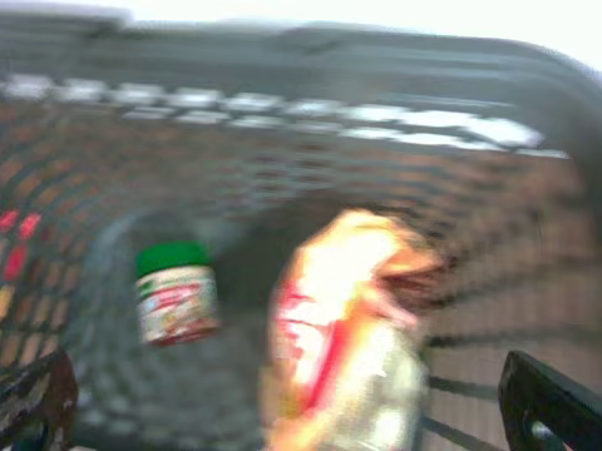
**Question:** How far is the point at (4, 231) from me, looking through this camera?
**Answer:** approx. 0.322 m

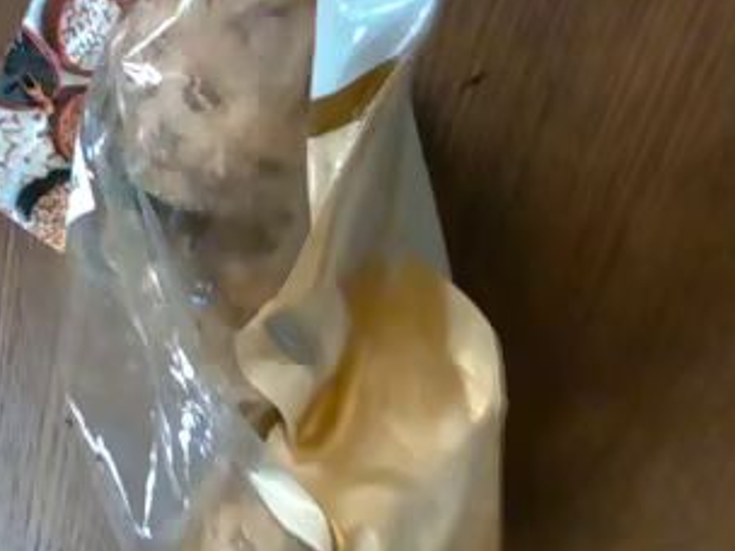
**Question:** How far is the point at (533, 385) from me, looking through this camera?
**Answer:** approx. 0.183 m

